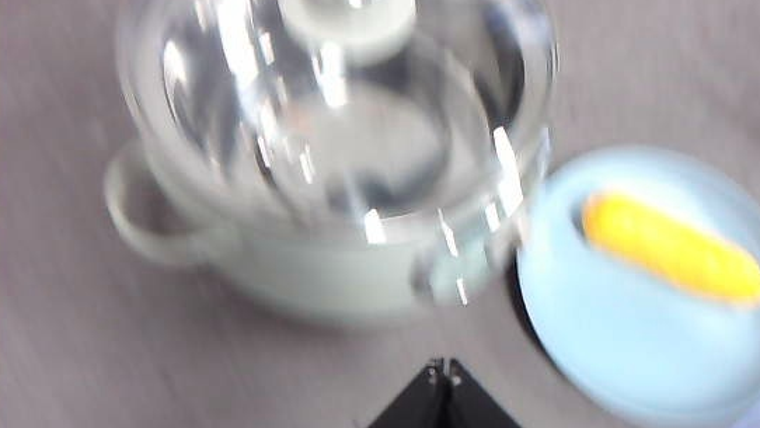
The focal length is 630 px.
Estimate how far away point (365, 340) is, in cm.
43.0
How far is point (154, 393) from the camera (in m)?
0.403
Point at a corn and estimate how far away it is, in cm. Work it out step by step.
Location: (696, 261)
Opposite edges: (663, 278), (687, 225)
Apparent size = √((687 - 663)² + (278 - 225)²) = 58 px
Real size ≈ 3.9 cm
Depth = focal length · real size / apparent size = 630 · 3.9 / 58 = 42.4 cm
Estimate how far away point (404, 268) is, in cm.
34.5
